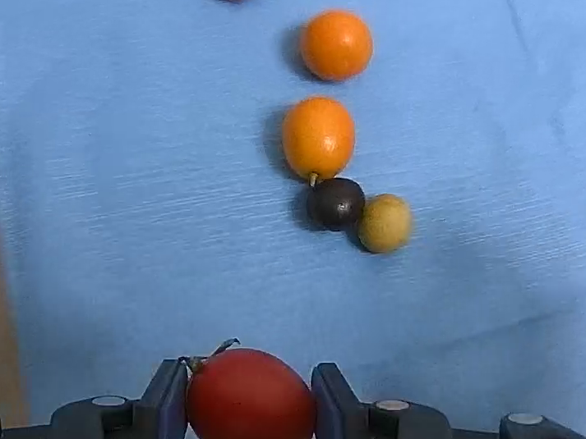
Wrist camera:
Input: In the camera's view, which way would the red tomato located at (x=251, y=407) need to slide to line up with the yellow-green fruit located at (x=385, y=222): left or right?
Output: right
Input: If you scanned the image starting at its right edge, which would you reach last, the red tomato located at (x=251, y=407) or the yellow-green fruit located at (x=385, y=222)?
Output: the red tomato
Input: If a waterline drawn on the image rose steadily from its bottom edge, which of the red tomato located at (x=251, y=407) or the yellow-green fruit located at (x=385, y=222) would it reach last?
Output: the yellow-green fruit
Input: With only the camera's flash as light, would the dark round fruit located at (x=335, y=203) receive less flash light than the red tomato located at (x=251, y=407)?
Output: yes
